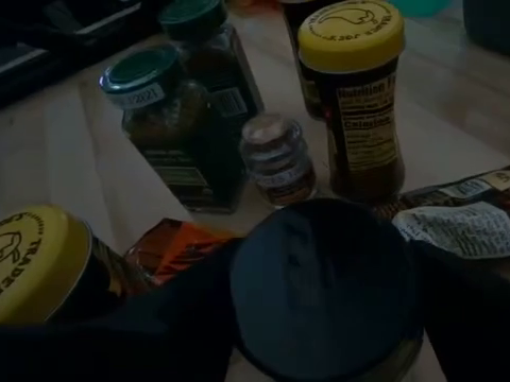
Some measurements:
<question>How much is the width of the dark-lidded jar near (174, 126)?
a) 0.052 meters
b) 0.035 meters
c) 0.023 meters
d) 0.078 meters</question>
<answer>a</answer>
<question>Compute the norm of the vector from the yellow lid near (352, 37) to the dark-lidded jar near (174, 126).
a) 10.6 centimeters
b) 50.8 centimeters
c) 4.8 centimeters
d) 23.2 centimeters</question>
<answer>a</answer>
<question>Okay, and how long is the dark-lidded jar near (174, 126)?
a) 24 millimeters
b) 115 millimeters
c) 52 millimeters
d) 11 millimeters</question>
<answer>b</answer>
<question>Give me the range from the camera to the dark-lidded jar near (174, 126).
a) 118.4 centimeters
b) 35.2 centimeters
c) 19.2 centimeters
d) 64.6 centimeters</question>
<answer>c</answer>
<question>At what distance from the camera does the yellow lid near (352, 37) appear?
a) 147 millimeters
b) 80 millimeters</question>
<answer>a</answer>
